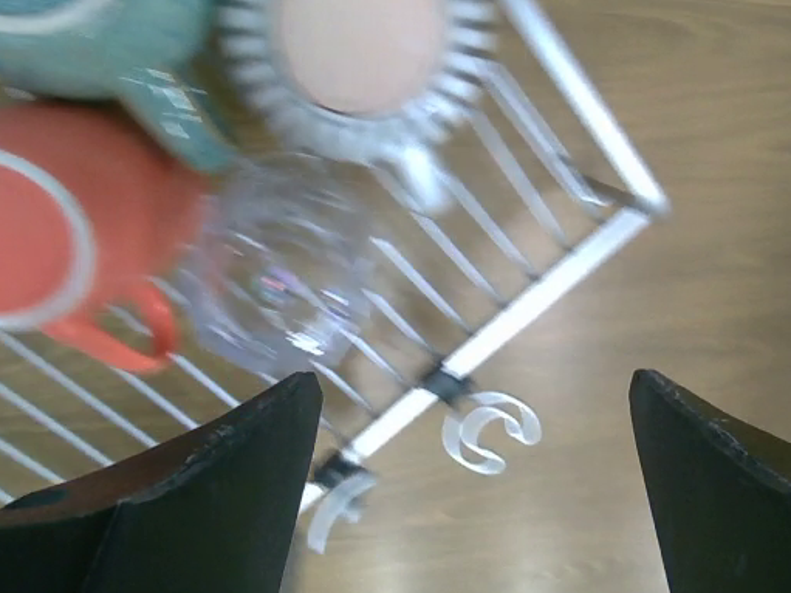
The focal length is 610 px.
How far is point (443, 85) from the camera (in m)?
0.229
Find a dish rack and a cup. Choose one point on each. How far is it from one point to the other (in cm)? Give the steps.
Dish rack: pixel (33, 383), depth ≈ 33.6 cm
Cup: pixel (89, 206), depth ≈ 19.4 cm
Offset in the image plane ≈ 14.5 cm
Depth offset = 33.6 − 19.4 = 14.2 cm
Distance = √(offset in the image plane² + depth offset²) = √(14.5² + 14.2²) = 20.3 cm
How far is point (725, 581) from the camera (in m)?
0.094
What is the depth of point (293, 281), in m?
0.231
